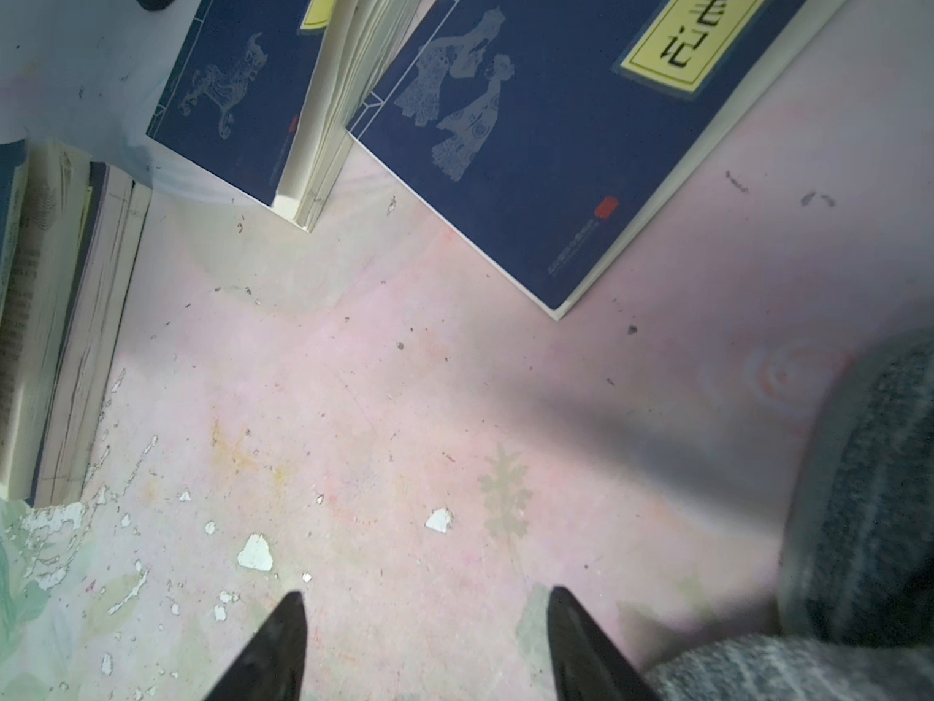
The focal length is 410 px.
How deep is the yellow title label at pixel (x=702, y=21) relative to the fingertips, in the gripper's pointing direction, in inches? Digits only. 4.5
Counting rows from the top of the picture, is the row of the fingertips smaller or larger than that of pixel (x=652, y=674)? smaller
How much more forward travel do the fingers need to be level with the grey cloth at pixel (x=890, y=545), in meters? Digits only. 0.027
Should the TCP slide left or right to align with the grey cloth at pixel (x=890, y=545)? right
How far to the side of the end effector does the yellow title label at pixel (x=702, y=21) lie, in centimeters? 9.8 right
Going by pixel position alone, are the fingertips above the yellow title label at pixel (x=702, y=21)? no
